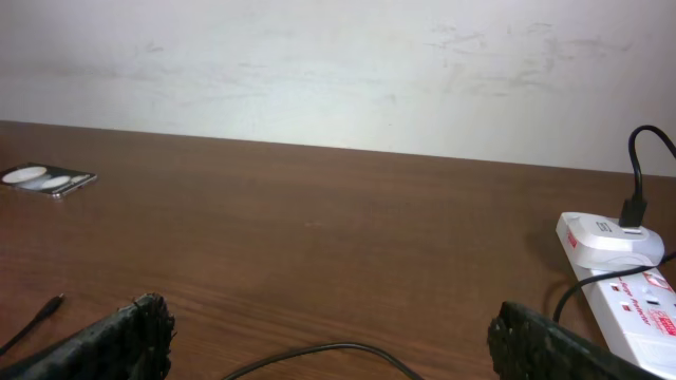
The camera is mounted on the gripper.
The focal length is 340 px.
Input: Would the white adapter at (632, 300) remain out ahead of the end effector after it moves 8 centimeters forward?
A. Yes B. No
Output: A.
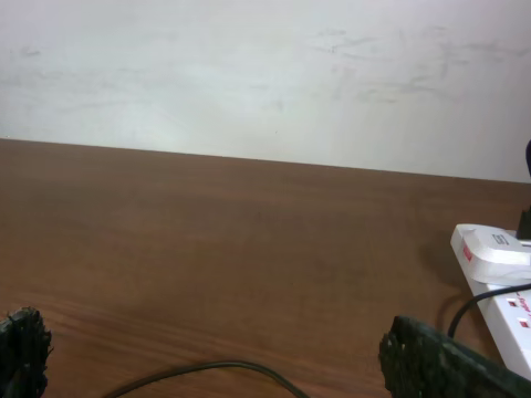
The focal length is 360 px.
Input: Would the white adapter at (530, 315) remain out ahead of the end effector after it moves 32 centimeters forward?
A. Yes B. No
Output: B.
